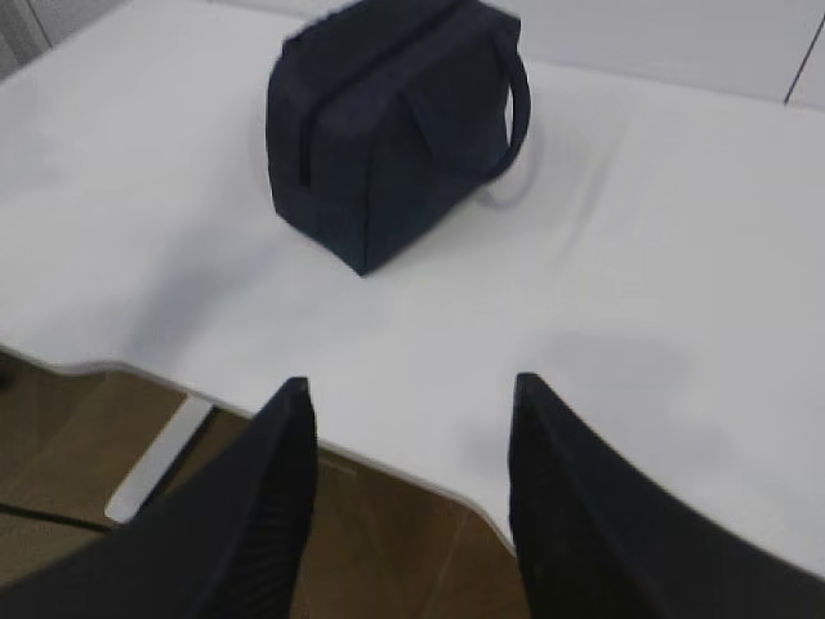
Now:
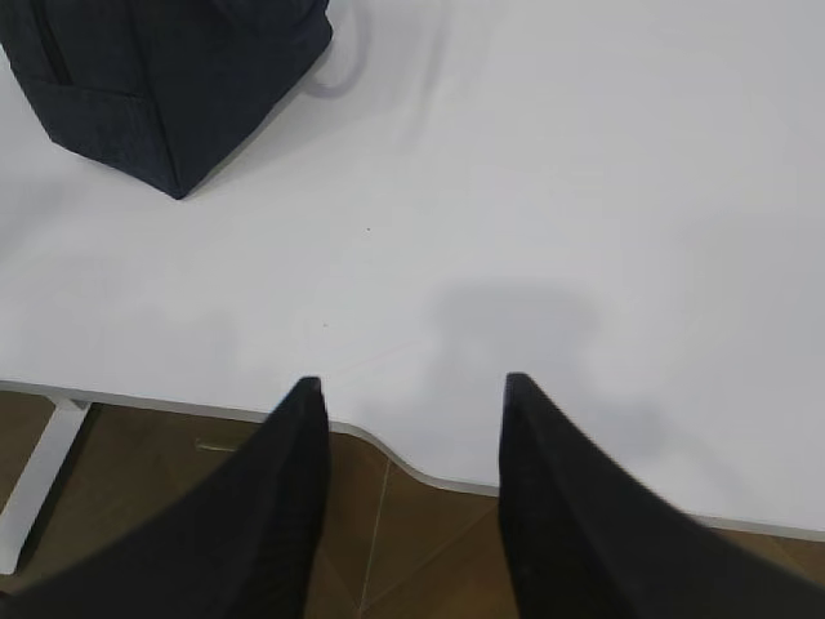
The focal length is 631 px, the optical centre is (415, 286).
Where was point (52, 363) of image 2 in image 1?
[252, 393]
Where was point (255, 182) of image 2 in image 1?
[424, 274]
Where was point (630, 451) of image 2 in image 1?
hidden
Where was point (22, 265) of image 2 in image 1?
[240, 307]
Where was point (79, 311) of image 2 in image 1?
[276, 356]
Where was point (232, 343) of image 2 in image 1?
[386, 410]
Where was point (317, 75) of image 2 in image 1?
[490, 190]
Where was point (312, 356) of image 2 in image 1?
[447, 437]
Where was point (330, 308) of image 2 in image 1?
[468, 399]
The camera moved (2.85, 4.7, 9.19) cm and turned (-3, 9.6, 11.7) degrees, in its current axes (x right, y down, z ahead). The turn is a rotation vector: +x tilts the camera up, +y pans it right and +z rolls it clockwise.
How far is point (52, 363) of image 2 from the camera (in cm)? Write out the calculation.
Match in image 1: (252, 393)
Lens distortion: small
Without the rotation = (252, 393) rotated by (3, -9.6, -11.7) degrees = (159, 408)
Disparity in x = 159 - 52 = 107 px
Pixels from centre = 159 - 415 = -256 px
Depth = (focal length * move right - pixels from centre * move ahead) / disparity = (631 * 2.85 - (-256) * 9.19) / 107 = (1798.35 - (-2352.64)) / 107 = 4150.99 / 107 = 38.8 cm
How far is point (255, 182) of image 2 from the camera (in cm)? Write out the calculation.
Match in image 1: (424, 274)
Lens distortion: small
Without the rotation = (424, 274) rotated by (3, -9.6, -11.7) degrees = (312, 250)
Disparity in y = 250 - 182 = 68 px
Pixels from centre = 250 - 286 = -36 px
Depth = (focal length * move down - pixels from centre * move ahead) / disparity = (631 * 4.7 - (-36) * 9.19) / 68 = (2965.7 - (-330.84)) / 68 = 3296.54 / 68 = 48.5 cm
